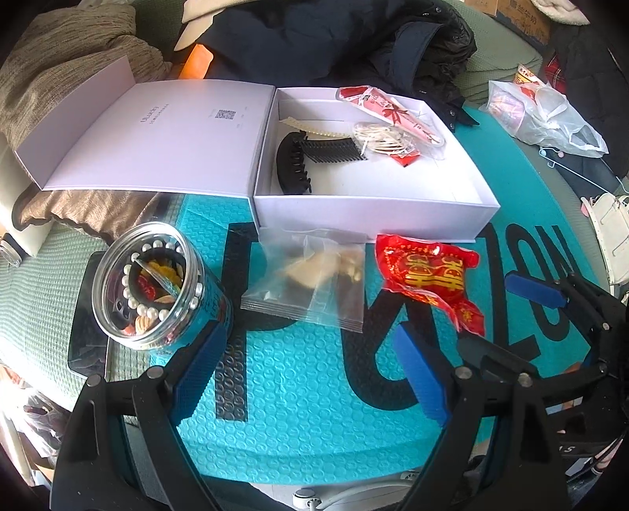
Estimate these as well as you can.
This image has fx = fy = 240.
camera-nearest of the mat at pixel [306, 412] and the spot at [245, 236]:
the mat at pixel [306, 412]
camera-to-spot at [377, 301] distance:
18.9 cm
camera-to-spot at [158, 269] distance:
13.4 cm
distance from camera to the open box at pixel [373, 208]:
17.7 cm
